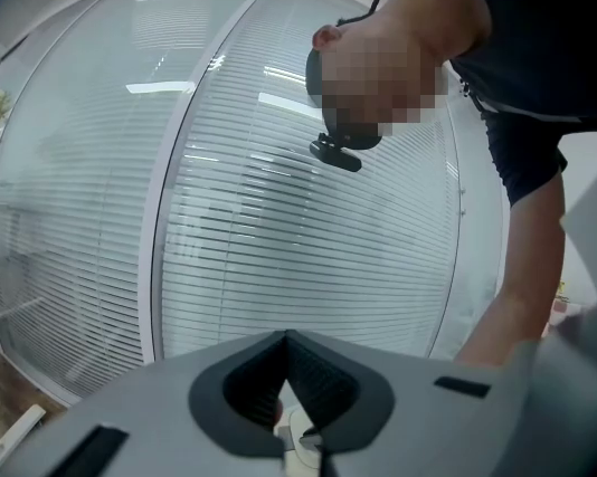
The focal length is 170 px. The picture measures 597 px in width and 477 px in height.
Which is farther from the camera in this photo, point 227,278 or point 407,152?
point 407,152

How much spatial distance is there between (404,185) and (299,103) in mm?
368

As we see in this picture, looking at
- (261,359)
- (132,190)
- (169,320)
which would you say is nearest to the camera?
(261,359)

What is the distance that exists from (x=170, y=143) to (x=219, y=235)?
22.5 centimetres

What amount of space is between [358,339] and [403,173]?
516 mm

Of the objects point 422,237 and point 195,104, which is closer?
point 195,104

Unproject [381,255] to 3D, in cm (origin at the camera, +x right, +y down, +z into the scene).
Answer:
(23.4, 4.5, 45.1)

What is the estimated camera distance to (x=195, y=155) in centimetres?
29.5

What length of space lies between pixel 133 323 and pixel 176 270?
174 mm

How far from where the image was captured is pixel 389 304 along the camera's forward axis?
0.480 m

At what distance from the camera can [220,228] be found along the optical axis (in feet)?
1.060

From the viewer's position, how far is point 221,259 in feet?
1.077

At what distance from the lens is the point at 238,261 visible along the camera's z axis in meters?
0.340

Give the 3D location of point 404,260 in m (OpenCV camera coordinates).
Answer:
(0.328, 0.065, 0.481)

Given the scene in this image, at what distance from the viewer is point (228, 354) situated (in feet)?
0.215

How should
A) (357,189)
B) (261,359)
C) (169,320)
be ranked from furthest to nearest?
(357,189)
(169,320)
(261,359)

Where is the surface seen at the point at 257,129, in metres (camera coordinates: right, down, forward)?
(-0.085, -0.242, 0.331)

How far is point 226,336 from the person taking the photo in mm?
338

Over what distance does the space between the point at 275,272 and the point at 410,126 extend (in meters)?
0.639

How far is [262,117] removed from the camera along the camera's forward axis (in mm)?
332

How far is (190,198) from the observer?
11.78 inches

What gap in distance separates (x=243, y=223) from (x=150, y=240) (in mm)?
200
